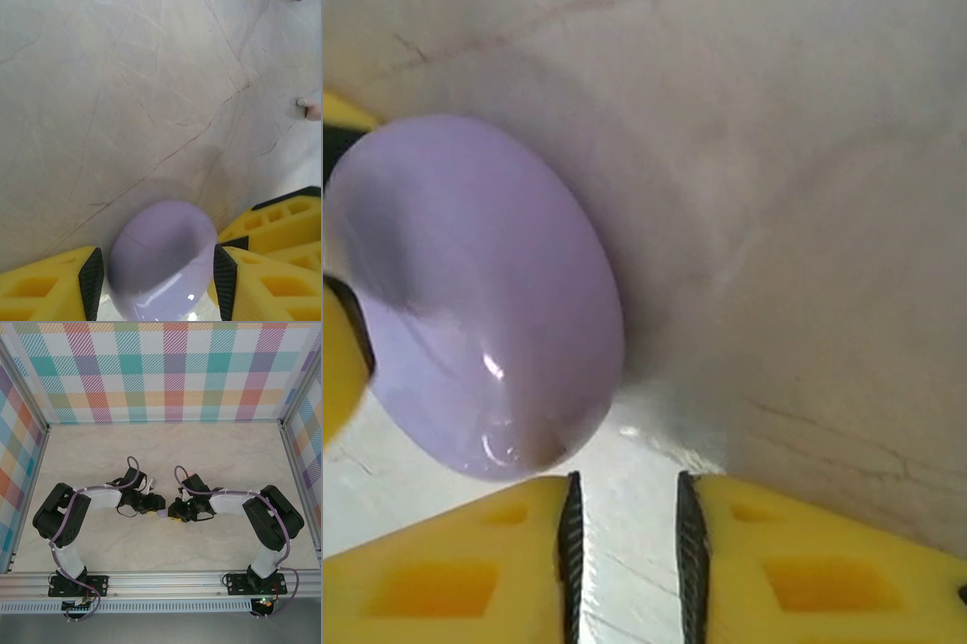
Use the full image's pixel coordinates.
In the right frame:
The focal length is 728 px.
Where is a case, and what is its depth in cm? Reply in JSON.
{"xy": [468, 322], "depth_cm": 8.2}
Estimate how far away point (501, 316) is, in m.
0.080
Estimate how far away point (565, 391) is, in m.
0.084
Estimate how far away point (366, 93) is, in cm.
11.4
